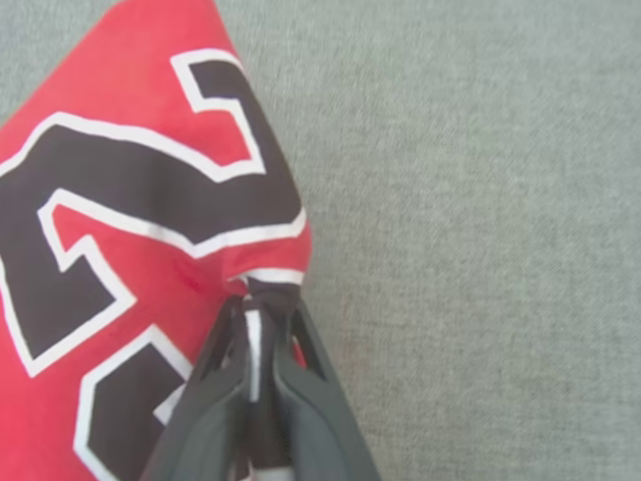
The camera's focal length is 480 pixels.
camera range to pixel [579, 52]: 198 millimeters
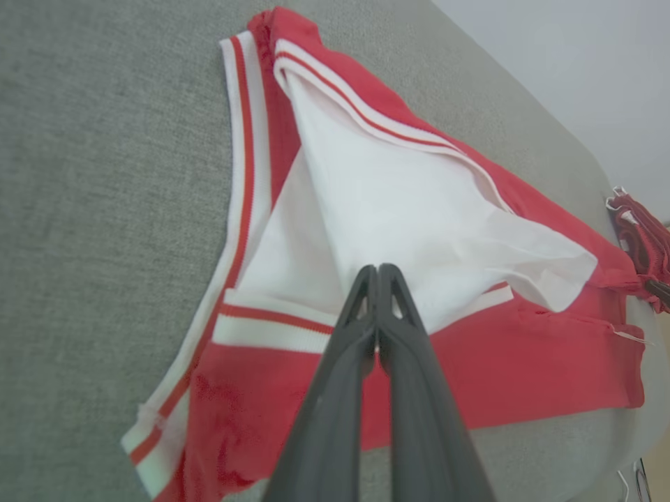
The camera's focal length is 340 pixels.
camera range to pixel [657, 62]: 550 millimeters
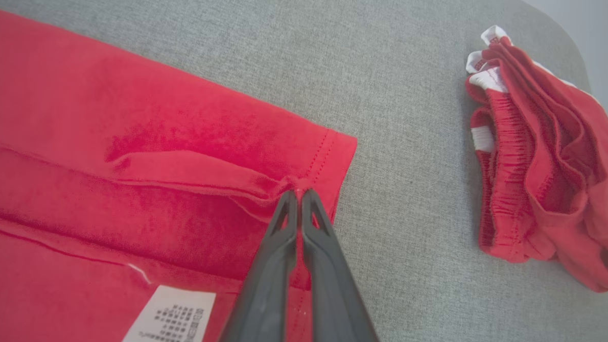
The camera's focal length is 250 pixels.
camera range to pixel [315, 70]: 165 millimeters
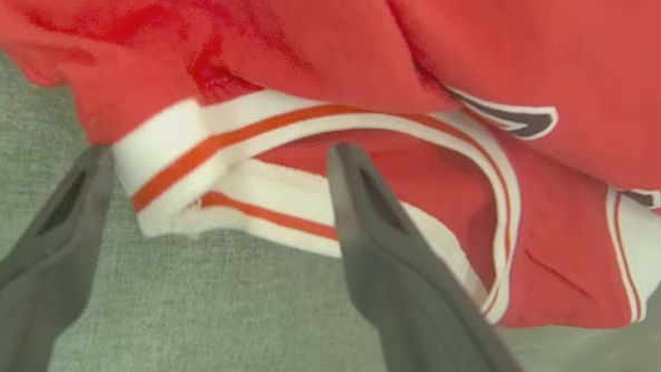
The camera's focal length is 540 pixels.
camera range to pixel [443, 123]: 181 millimeters
